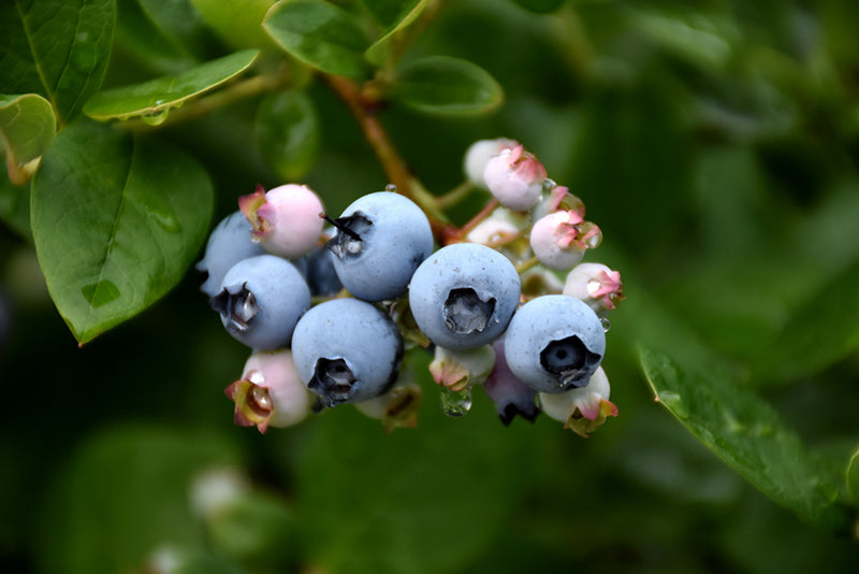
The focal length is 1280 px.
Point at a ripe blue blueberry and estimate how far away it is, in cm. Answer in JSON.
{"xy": [464, 296], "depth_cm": 15.8}
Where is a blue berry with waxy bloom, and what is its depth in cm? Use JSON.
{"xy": [347, 352], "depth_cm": 16.1}
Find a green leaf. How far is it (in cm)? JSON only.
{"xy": [115, 224], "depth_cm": 17.8}
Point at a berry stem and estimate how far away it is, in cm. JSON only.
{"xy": [384, 145], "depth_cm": 19.4}
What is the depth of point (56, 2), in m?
0.181
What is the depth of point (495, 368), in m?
0.173
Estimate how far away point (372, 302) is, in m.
0.169
